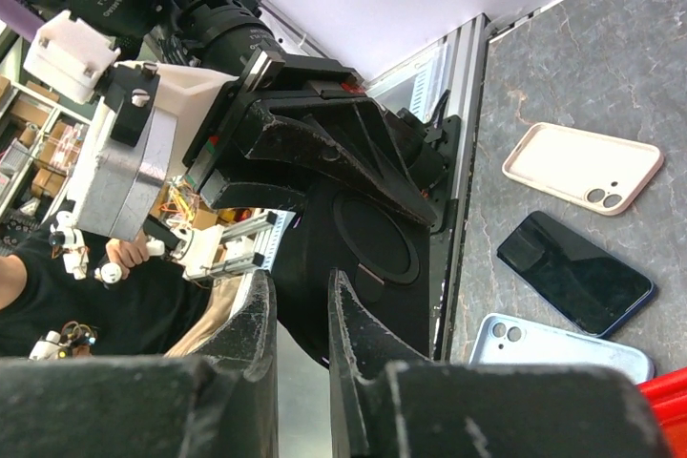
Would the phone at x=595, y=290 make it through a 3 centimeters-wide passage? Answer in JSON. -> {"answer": false}
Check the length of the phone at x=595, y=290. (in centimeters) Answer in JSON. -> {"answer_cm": 14.4}
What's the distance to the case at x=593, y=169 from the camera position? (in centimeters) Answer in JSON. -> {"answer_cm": 42.8}
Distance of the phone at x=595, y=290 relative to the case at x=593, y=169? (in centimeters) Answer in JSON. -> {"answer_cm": 13.6}
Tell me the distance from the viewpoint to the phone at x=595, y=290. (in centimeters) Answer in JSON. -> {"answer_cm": 37.3}
